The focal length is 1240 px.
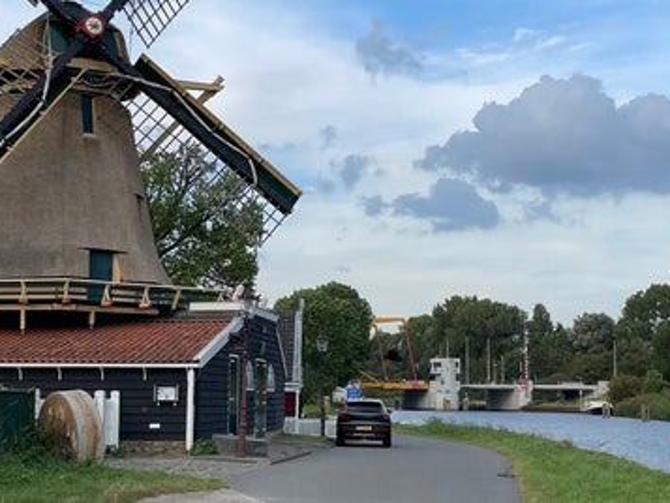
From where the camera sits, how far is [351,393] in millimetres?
52053

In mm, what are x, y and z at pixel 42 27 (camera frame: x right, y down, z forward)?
(-7245, -5554, 30416)

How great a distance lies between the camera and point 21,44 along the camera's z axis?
3026cm

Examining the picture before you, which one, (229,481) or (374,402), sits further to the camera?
(374,402)

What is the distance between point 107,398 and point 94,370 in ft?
2.37

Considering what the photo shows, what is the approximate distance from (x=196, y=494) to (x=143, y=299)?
11915mm

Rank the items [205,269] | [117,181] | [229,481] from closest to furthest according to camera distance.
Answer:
[229,481], [117,181], [205,269]

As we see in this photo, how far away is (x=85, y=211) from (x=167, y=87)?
422 cm

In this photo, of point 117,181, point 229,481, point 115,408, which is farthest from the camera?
point 117,181

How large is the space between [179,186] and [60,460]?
85.9ft

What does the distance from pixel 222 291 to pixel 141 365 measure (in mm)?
5495

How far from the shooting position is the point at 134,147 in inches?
1249

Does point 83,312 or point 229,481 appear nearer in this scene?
point 229,481

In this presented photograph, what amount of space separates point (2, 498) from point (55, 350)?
1195 cm

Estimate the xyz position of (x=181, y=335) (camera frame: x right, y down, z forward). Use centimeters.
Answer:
(-334, 181, 2683)

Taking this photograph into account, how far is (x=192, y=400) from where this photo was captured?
83.8ft

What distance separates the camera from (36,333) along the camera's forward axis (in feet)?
92.5

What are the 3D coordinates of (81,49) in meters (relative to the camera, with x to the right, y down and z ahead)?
(-6.17, -4.91, 29.97)

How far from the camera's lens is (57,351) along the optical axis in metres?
26.2

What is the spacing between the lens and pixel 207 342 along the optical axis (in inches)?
1019

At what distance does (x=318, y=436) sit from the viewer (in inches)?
1505

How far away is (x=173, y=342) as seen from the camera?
86.0 ft

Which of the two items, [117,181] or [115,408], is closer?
[115,408]
